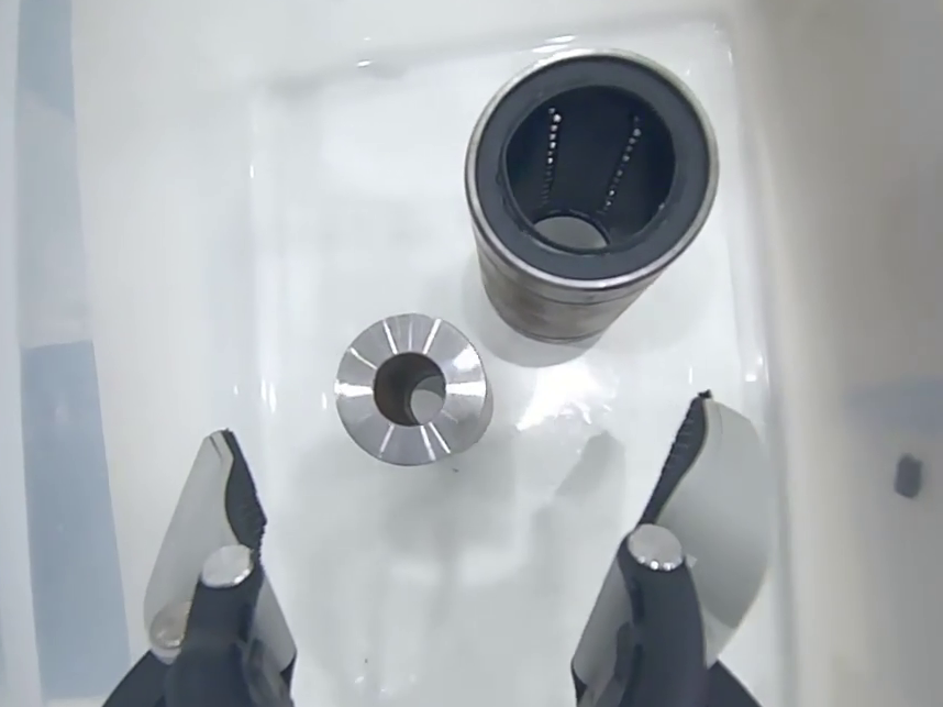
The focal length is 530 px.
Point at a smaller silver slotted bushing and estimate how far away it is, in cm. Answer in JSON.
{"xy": [412, 384], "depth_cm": 13.7}
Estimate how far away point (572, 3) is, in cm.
16.2
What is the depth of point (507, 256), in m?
0.108
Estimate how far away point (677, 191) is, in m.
0.104
